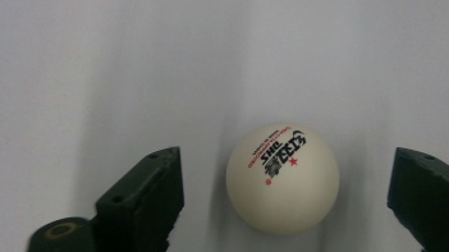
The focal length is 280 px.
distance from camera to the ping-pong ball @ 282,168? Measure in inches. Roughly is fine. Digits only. 3
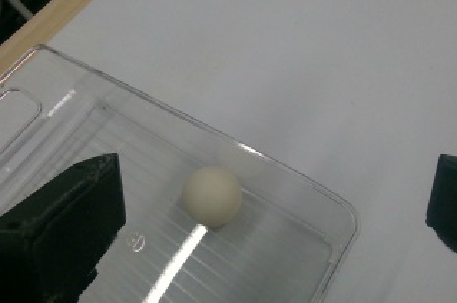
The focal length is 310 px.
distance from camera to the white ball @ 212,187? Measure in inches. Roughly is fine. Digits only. 8
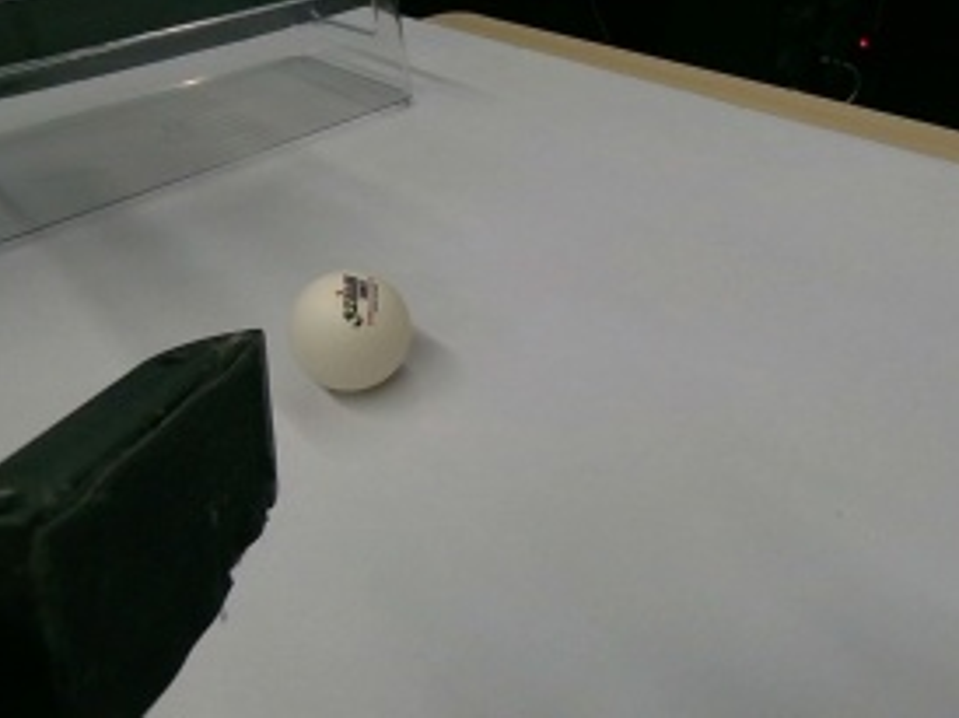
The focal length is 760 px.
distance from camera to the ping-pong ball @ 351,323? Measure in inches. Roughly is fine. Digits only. 9
